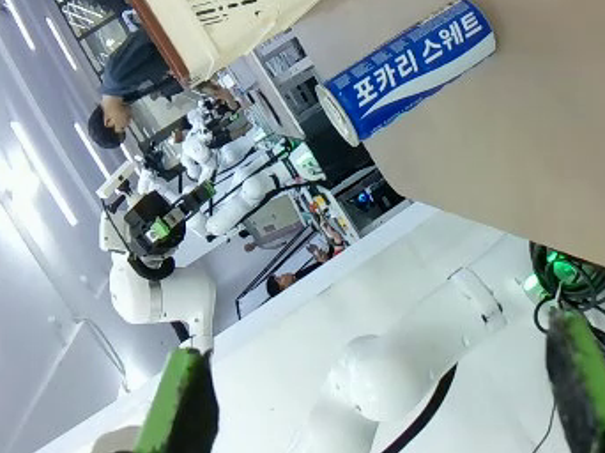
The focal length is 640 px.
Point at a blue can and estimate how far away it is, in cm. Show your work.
Location: (441, 48)
Edge pixels: (330, 120), (485, 19)
Size in the image = √((485 - 330)² + (120 - 19)²) = 185 px
Actual size ≈ 13.7 cm
Depth = focal length · actual size / size in the image = 640 · 13.7 / 185 = 47.4 cm
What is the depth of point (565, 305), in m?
0.894
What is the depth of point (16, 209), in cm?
433.7
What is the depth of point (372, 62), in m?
0.452
